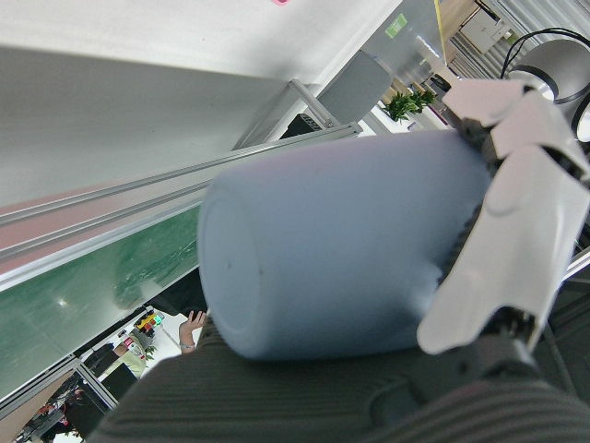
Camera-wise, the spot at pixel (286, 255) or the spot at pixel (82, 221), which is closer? The spot at pixel (286, 255).
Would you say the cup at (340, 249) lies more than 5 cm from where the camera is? Yep.
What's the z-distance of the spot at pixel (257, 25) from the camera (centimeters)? 67.8 cm.
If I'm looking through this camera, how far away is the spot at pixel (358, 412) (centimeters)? 8.0 cm.
